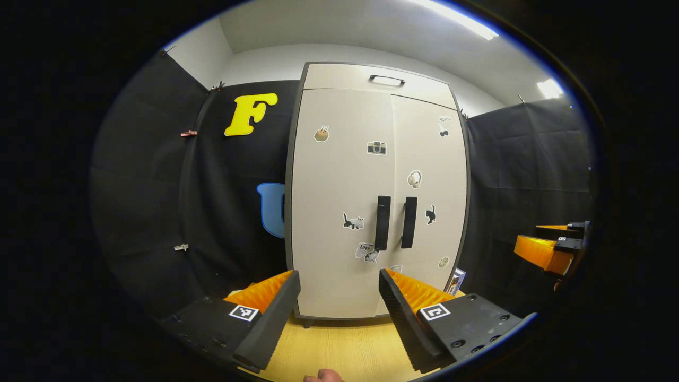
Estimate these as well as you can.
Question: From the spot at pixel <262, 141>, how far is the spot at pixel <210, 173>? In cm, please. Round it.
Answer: 36

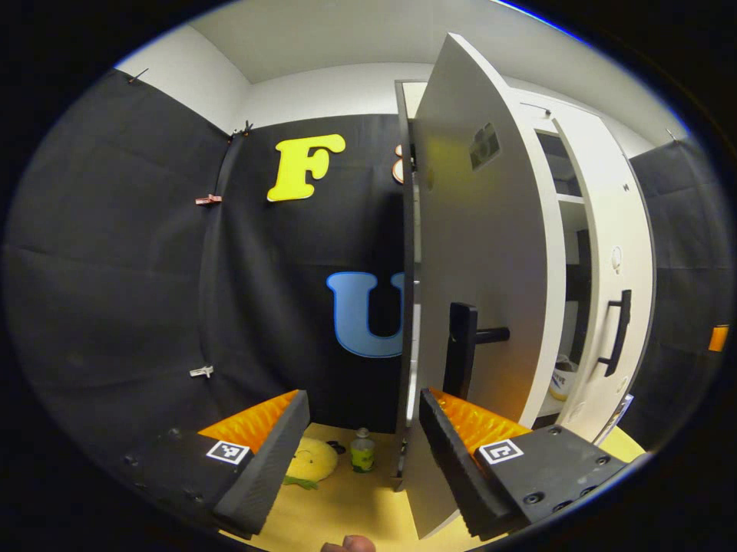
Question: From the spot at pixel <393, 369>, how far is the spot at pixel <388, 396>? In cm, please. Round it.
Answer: 13

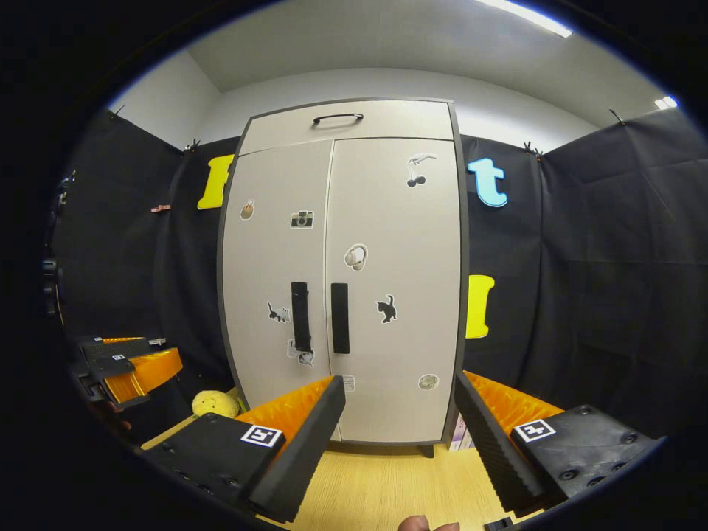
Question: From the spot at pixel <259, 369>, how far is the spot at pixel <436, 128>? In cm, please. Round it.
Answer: 72

